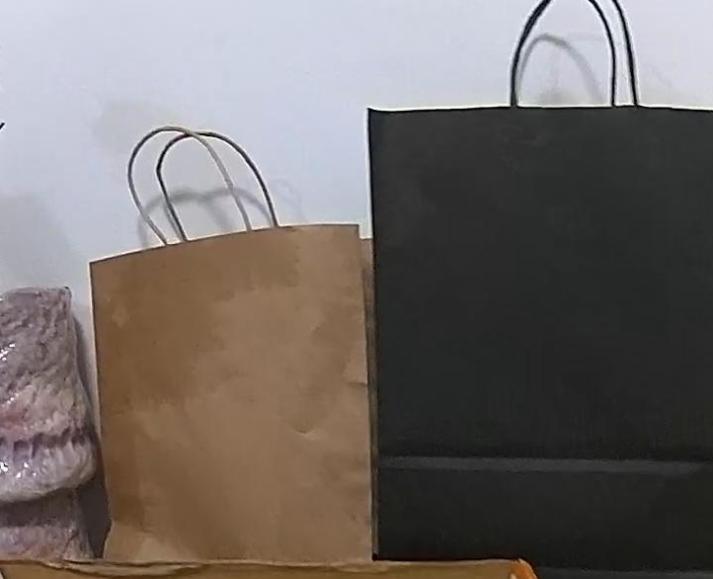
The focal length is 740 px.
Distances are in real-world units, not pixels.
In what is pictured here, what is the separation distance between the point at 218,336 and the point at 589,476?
249 mm

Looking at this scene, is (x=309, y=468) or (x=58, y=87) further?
(x=58, y=87)

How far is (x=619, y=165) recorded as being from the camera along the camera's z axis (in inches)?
15.53

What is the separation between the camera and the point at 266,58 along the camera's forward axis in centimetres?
53.8

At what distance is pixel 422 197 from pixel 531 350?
0.338 feet

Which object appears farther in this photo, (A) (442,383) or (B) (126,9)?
(B) (126,9)

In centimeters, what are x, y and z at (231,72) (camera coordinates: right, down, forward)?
(-8.8, -16.9, 54.2)

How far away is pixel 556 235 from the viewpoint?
399 mm

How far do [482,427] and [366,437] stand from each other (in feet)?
0.278

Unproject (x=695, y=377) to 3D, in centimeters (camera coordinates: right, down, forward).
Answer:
(18.9, 3.8, 37.7)

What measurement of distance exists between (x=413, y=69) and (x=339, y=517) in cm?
31.7

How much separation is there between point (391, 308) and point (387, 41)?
0.740 ft

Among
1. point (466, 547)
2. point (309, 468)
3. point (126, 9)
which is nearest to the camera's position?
point (466, 547)

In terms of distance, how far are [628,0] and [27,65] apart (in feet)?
1.574

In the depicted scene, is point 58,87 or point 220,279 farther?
point 58,87

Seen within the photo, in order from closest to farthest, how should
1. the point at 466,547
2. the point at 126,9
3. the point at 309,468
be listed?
the point at 466,547
the point at 309,468
the point at 126,9

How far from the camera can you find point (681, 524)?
0.372 m

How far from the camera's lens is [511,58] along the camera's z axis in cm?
50.8

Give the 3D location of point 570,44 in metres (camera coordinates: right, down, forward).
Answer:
(0.158, -0.185, 0.504)

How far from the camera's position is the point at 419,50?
0.518 meters

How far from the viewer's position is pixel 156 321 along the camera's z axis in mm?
497

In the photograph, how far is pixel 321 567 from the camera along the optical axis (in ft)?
1.263

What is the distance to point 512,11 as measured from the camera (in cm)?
50.8
